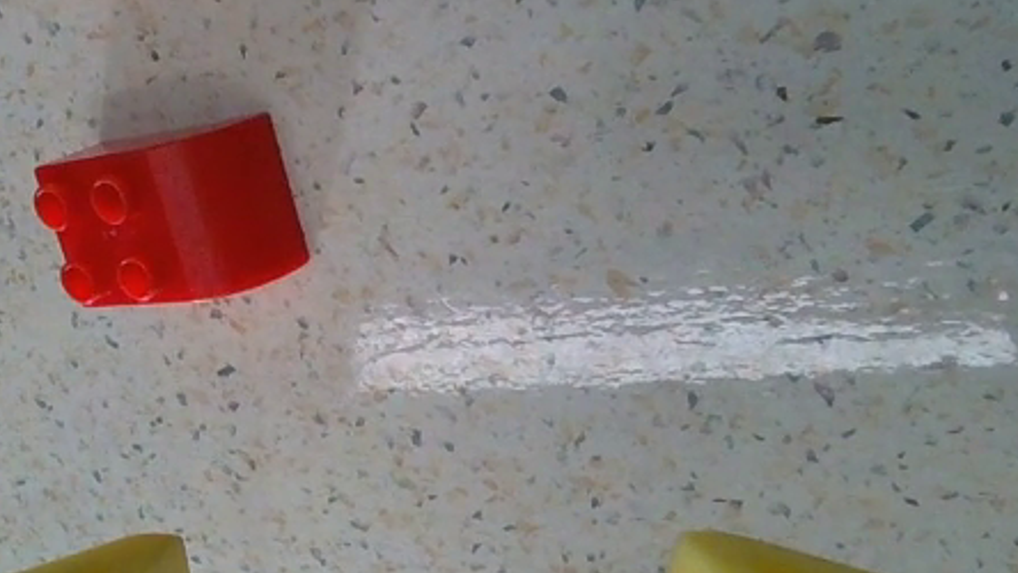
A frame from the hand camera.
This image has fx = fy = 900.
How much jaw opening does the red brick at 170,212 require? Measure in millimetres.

32 mm.

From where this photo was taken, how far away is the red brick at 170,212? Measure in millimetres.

170 mm.

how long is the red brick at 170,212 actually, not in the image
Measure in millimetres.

49 mm.

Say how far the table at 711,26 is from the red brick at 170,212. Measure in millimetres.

101 mm.

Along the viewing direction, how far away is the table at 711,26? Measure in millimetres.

135 mm.

